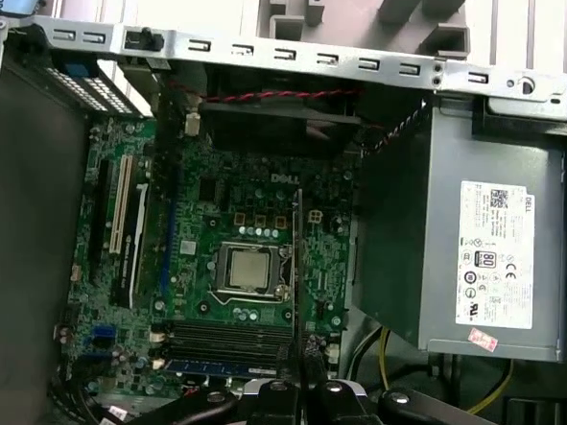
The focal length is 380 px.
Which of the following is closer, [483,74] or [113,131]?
[483,74]

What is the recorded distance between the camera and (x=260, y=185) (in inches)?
13.70

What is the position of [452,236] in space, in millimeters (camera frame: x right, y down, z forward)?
(92, 13, 209)

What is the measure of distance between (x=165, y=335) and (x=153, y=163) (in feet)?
0.485

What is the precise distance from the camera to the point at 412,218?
22.9cm

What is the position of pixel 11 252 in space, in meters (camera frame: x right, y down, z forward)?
(-0.185, 0.028, 0.253)

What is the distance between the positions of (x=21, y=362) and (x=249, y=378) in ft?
0.565

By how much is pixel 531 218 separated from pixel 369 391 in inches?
8.55

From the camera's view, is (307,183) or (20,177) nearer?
(20,177)

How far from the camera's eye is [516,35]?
0.389 metres

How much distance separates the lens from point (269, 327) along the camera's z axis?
13.21 inches

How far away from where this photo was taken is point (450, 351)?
203 millimetres

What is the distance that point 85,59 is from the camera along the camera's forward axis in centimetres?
20.7

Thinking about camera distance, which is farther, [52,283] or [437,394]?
[437,394]

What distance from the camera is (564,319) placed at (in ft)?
0.679

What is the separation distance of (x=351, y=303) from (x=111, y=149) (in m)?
0.261

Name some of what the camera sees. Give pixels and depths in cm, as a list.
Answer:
- processor (248, 269): 33.5 cm
- blue strip (224, 367): 31.6 cm

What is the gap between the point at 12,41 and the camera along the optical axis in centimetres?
20.9
